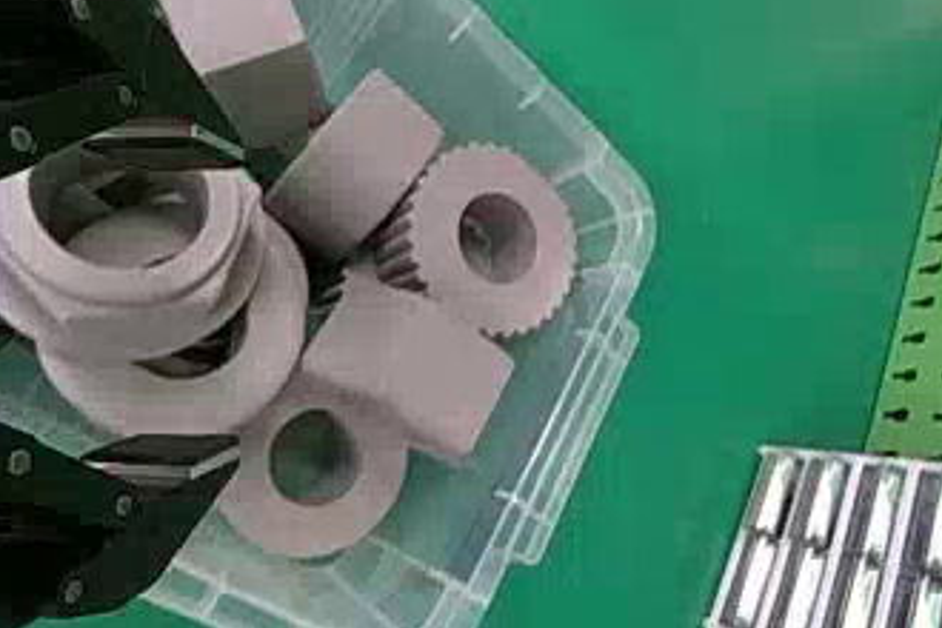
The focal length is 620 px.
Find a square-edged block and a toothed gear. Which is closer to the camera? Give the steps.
Square-edged block: at (403, 358), depth ≈ 25.5 cm
Toothed gear: at (495, 212), depth ≈ 36.1 cm
Compare the depths: 25.5 < 36.1
Answer: square-edged block
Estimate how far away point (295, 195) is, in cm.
30.5
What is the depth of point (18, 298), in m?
0.198
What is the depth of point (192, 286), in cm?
20.4
